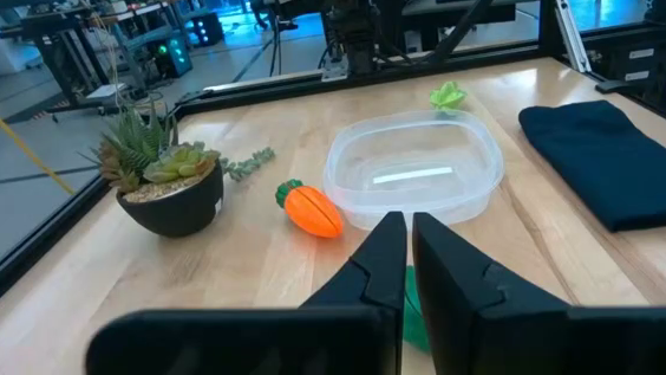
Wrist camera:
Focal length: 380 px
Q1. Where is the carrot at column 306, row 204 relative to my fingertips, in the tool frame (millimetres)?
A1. The TCP reaches the carrot at column 306, row 204 after a tool-frame translation of 76 millimetres to the left, 100 millimetres down and 228 millimetres forward.

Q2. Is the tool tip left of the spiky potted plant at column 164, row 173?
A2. No.

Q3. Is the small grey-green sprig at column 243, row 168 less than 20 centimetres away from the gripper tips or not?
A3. No.

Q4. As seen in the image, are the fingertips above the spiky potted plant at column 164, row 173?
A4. No.

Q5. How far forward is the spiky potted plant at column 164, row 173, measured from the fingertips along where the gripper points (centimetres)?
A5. About 25.2 centimetres, forward only.

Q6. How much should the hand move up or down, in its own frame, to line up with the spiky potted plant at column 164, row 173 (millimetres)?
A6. The up/down offset of the spiky potted plant at column 164, row 173 from the tool axis, in the end effector's frame, is 79 millimetres down.

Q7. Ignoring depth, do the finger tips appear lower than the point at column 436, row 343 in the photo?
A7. No.

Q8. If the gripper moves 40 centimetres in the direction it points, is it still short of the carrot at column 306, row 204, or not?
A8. No.

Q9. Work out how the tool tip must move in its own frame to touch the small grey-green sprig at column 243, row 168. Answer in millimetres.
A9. Move 185 millimetres to the left, 118 millimetres down and 371 millimetres forward.

